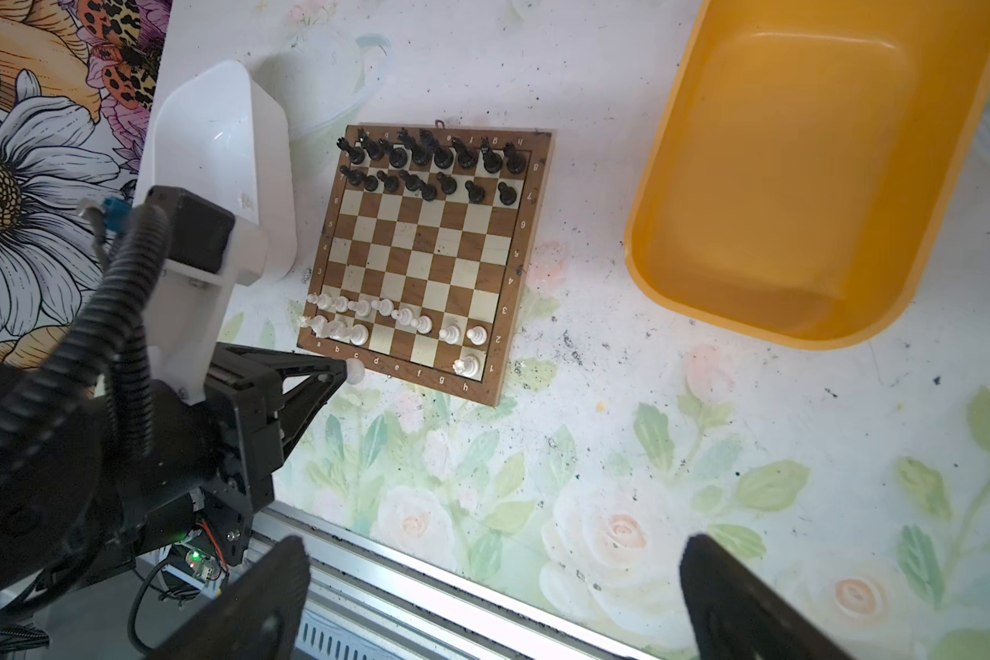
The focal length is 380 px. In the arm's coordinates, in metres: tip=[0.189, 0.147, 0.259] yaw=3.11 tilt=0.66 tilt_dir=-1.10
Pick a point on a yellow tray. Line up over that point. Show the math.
Yellow tray: at (788, 152)
Spot straight below the gripper: (593, 427)
Offset right in the picture ≈ 0.153 m
Offset up in the picture ≈ 0.201 m
Picture right, in the arm's axes = (cos(yaw), sin(yaw)) = (cos(3.11), sin(3.11)) = (-1.000, 0.032)
Picture up, in the arm's axes = (-sin(yaw), cos(yaw)) = (-0.032, -1.000)
Move = offset right × picture right + offset up × picture up = 0.153 × (-1.000, 0.032) + 0.201 × (-0.032, -1.000) = (-0.159, -0.196) m
Target = tip + move = (0.189, 0.147) + (-0.159, -0.196) = (0.030, -0.049) m
Distance to move = √((-0.159)² + (-0.196)²) = 0.252 m
Lined up before moving (within 0.02 m)? 0.252 ≥ 0.02, so no
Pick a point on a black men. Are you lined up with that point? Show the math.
Black men: at (445, 158)
Spot straight below the gripper: (593, 427)
Offset right in the picture ≈ -0.131 m
Offset up in the picture ≈ 0.240 m
Picture right, in the arm's axes = (cos(yaw), sin(yaw)) = (cos(3.11), sin(3.11)) = (-1.000, 0.032)
Picture up, in the arm's axes = (-sin(yaw), cos(yaw)) = (-0.032, -1.000)
Move = offset right × picture right + offset up × picture up = -0.131 × (-1.000, 0.032) + 0.240 × (-0.032, -1.000) = (0.123, -0.244) m
Target = tip + move = (0.189, 0.147) + (0.123, -0.244) = (0.312, -0.097) m
Distance to move = √(0.123² + (-0.244)²) = 0.273 m
Lined up (within 0.02 m)? 0.273 ≥ 0.02, so no
